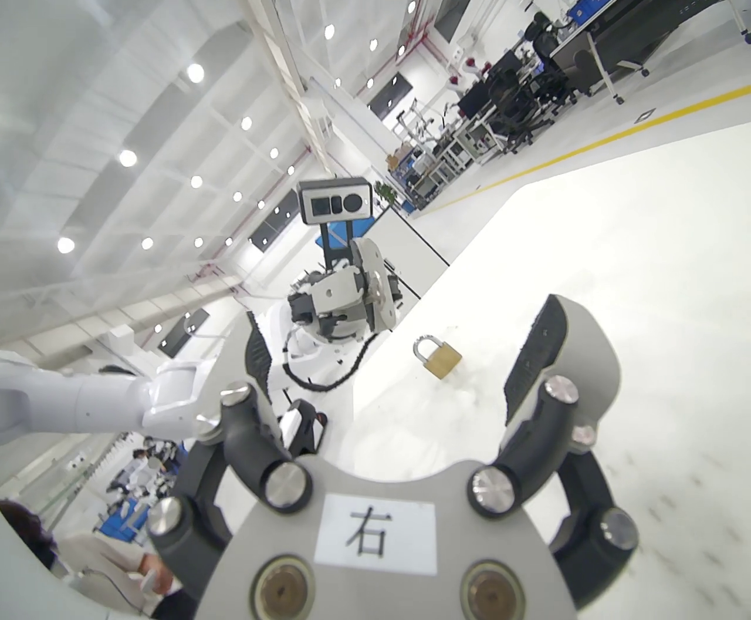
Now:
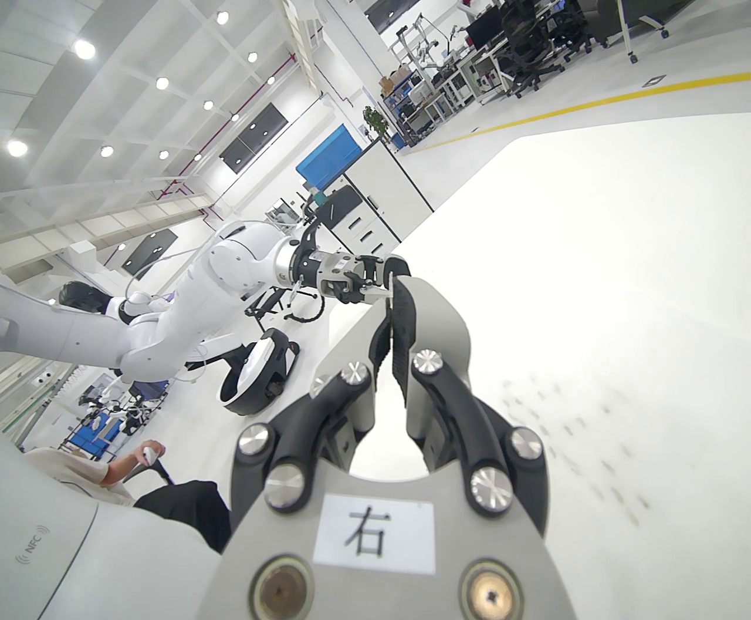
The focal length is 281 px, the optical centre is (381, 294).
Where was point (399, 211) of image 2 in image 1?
[416, 269]
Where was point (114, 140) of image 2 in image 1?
[154, 233]
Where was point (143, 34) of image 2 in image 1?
[178, 143]
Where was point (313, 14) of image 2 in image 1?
[323, 113]
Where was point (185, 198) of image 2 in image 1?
[218, 278]
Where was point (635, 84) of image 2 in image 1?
[627, 122]
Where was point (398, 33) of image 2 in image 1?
[397, 117]
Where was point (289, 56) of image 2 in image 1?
[305, 149]
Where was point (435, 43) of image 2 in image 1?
[431, 120]
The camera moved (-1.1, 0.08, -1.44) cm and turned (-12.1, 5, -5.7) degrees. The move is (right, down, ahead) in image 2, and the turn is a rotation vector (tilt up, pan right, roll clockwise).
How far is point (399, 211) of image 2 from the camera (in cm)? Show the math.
Match in image 1: (416, 269)
Lens distortion: small
Corrected for the turn = (416, 269) rotated by (12.1, -5, 5.7) degrees = (398, 210)
Parallax in x = 398 - 399 = -1 px, too small to triangulate
Depth: about 236.8 cm
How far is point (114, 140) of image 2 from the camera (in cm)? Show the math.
Match in image 1: (154, 233)
Lens distortion: too large to triangulate
Depth: about 401.0 cm
